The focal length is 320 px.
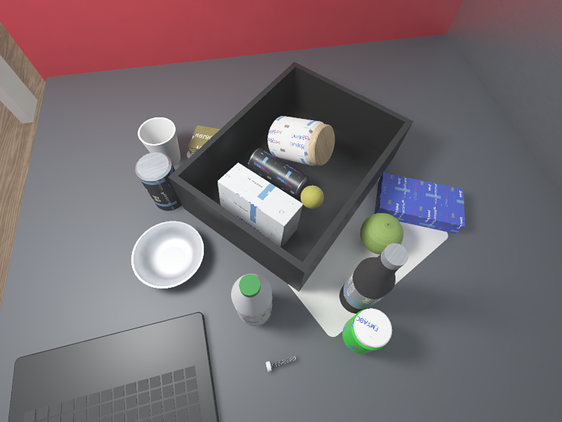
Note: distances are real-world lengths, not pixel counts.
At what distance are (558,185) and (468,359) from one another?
466 mm

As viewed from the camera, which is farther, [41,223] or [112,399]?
[41,223]

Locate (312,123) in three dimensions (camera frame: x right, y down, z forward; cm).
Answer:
(6.1, -16.8, 62.0)

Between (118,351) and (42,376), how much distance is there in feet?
0.393

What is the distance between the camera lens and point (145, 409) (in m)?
0.508

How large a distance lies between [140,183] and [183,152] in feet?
0.388

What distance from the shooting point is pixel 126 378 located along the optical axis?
0.528 m

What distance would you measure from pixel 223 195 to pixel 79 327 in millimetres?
346

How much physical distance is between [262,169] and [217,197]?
11.6cm

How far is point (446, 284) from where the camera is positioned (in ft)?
2.061

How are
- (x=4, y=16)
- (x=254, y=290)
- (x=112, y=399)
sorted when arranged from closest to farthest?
(x=254, y=290), (x=112, y=399), (x=4, y=16)

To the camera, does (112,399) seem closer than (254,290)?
No

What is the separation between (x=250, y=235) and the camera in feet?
1.775

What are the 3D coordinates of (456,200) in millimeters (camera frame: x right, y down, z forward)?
(366, -23, 675)

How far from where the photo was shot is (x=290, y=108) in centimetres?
83.4

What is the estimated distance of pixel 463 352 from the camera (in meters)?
0.571

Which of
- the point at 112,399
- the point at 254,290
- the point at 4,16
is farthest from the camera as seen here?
the point at 4,16

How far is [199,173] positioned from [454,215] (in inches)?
20.57

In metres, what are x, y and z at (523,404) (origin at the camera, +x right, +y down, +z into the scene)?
(0.401, 0.320, 0.536)

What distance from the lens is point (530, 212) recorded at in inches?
27.90

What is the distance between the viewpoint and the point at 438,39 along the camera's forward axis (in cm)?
99.1

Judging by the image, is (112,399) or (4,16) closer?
(112,399)

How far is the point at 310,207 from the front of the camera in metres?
0.586
